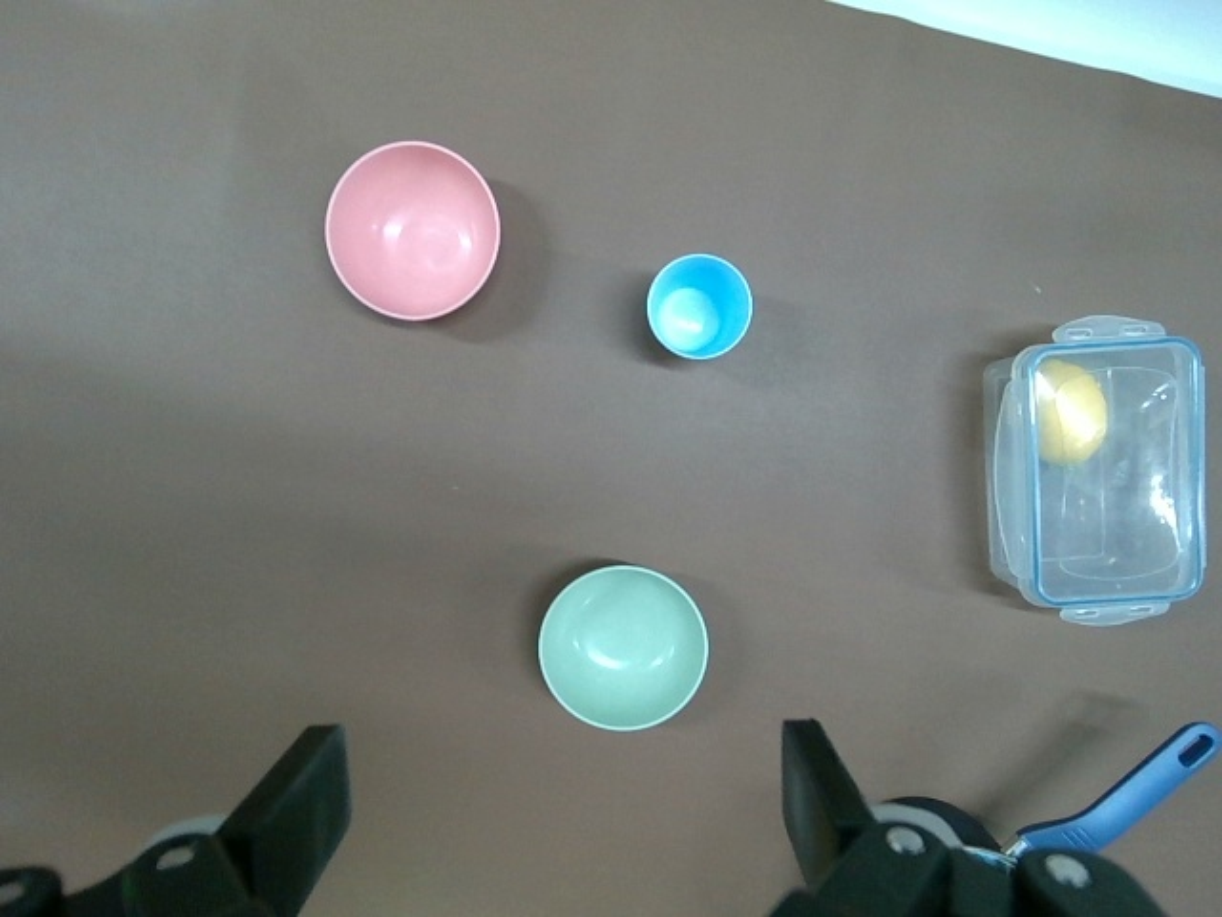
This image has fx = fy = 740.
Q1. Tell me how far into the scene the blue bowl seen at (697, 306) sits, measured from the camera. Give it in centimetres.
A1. 60.9

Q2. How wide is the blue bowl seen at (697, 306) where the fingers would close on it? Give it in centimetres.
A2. 8.1

